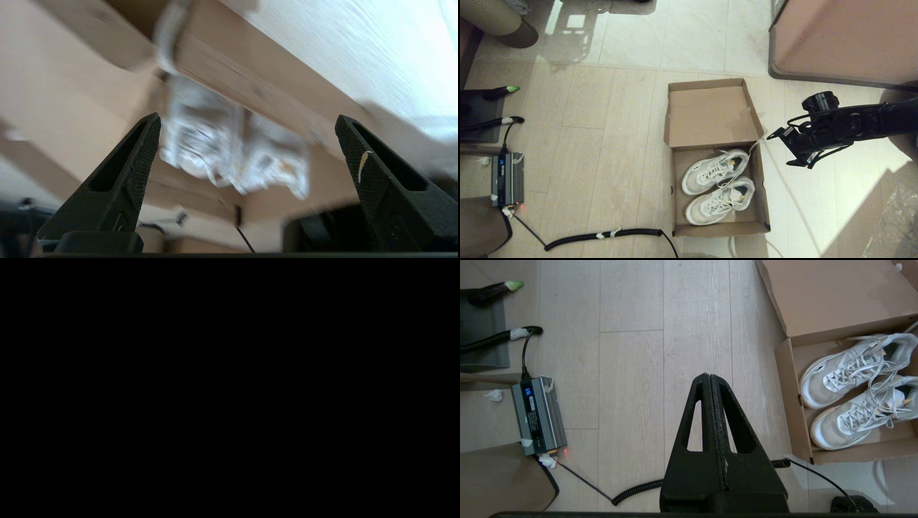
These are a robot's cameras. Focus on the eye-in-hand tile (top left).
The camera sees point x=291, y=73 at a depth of 28cm.
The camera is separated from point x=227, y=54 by 22cm.
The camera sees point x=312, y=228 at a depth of 51cm.
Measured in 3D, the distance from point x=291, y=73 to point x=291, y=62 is 2cm.
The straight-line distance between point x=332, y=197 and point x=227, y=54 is 26cm.
